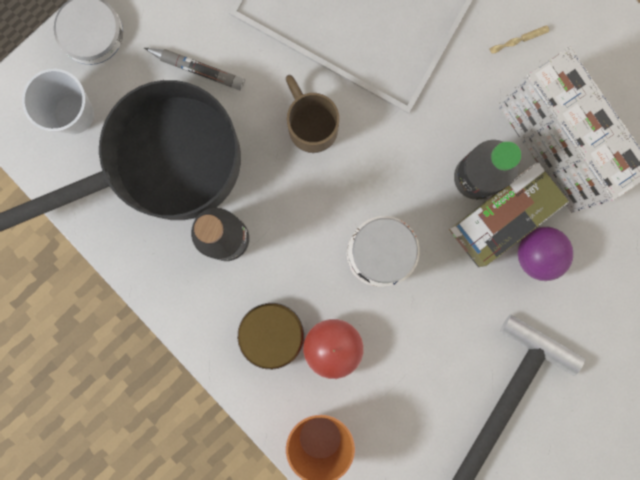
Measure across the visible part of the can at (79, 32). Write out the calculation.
Real size ≈ 8.7 cm
Opposite edges: (54, 32), (122, 32)
Size in pixels = 122 − 54 = 68 px
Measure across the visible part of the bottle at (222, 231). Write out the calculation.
Real size ≈ 5.9 cm
Opposite edges: (201, 253), (237, 217)
Size in pixels = √((237 − 201)² + (253 − 217)²) = 51 px
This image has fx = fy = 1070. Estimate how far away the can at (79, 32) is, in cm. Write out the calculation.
Distance = focal length × real size ÷ size in pixels = 1070 × 8.7 ÷ 68 = 136.9 cm
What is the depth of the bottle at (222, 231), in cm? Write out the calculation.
Distance = focal length × real size ÷ size in pixels = 1070 × 5.9 ÷ 51 = 123.8 cm
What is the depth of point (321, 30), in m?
1.404
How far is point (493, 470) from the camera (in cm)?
138.1
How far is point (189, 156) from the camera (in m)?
1.395
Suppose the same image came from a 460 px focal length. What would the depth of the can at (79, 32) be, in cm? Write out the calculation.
Distance = focal length × real size ÷ size in pixels = 460 × 8.7 ÷ 68 = 58.9 cm
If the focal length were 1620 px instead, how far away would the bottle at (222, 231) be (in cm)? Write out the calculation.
Distance = focal length × real size ÷ size in pixels = 1620 × 5.9 ÷ 51 = 187.4 cm
